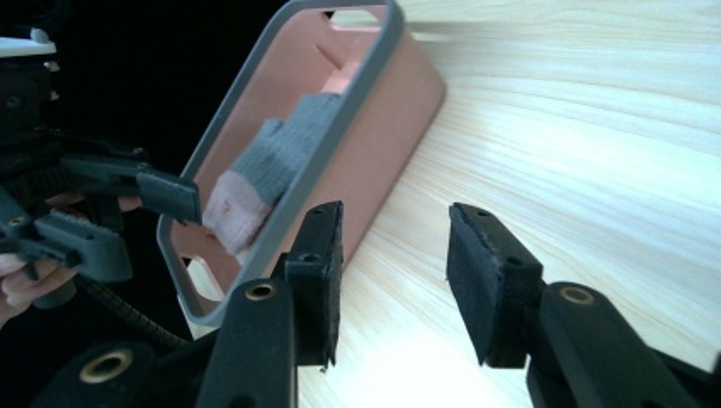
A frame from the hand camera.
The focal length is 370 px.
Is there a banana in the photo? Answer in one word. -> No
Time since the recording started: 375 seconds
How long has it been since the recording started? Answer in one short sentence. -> It has been 375 seconds since the recording started.
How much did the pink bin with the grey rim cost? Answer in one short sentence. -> I can't tell the bin's price from the photo.
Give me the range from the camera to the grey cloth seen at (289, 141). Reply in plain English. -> The range from the camera to the grey cloth seen at (289, 141) is 11.9 inches.
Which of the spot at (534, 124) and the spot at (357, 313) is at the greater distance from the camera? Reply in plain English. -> Comparing how far the spot at (534, 124) and the spot at (357, 313) are from the camera, the farther is the spot at (357, 313).
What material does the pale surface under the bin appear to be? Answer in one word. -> Wood
